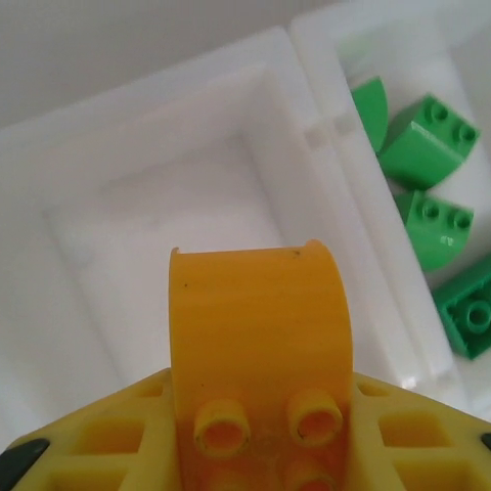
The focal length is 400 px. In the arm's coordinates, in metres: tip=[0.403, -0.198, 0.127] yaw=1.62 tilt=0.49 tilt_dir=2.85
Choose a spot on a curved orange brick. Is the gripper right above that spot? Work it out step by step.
Curved orange brick: at (259, 339)
Spot straight below the gripper: (263, 394)
Error right in the picture: about -0.005 m
Error up in the picture: about 0.018 m
Picture right, in the arm's axes = (cos(yaw), sin(yaw)) = (cos(1.62), sin(1.62)) = (-0.049, 0.999)
Picture up, in the arm's axes = (-sin(yaw), cos(yaw)) = (-0.999, -0.049)
Move = error right * picture right + error up * picture up = -0.005 * (-0.049, 0.999) + 0.018 * (-0.999, -0.049) = (-0.018, -0.006) m
Target = tip + move = (0.403, -0.198) + (-0.018, -0.006) = (0.385, -0.204) m
Distance to move = sqrt((-0.018)^2 + (-0.006)^2) = 0.019 m
Lined up (within 0.02 m)? 0.019 < 0.02, so yes
